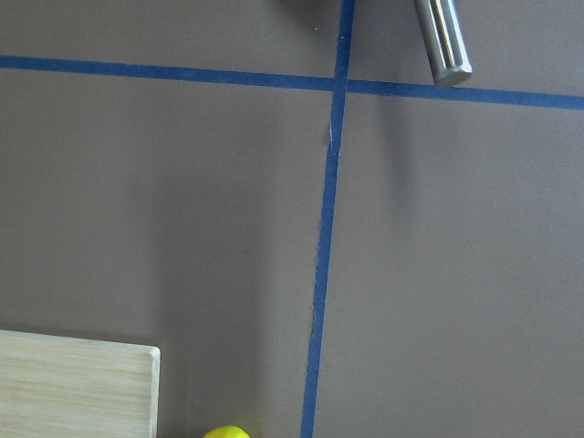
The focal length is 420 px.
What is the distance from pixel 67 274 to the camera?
35.7 cm

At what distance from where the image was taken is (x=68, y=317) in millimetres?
358

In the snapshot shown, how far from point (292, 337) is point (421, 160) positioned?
6.91 inches

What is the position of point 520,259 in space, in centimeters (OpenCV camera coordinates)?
(17.8, 3.3, 33.0)

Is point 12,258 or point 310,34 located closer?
point 310,34

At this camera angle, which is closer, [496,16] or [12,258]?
[496,16]

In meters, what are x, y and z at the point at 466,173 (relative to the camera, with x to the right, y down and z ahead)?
(0.135, -0.034, 0.328)

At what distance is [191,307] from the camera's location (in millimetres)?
350

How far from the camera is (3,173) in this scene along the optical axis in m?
0.35

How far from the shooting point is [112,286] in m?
0.35

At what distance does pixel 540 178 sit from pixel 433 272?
109 millimetres

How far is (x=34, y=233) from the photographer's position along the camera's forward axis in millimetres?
356

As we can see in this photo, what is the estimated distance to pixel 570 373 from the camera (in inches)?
13.10

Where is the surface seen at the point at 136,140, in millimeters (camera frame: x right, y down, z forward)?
(-128, -63, 344)

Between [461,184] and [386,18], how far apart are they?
141 mm

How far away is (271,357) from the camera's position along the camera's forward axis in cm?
34.8

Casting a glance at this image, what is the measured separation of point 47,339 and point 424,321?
30.9cm

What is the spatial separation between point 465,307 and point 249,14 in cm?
28.8

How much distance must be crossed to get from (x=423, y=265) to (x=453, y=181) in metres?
0.07

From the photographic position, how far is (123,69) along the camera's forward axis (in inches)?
13.42

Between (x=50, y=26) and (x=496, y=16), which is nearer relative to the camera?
(x=496, y=16)
